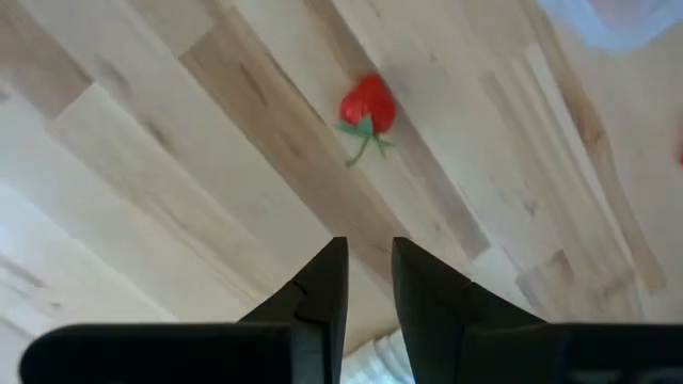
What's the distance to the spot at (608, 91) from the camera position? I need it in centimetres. Roughly 22.2cm.
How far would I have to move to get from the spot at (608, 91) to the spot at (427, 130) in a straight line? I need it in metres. Roughly 0.121m.
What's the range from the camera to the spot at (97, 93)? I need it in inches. Roughly 7.7in.
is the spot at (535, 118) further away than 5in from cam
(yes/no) Yes.
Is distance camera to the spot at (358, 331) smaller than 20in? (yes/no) Yes.
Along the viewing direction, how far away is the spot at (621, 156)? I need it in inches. Roughly 9.5in.
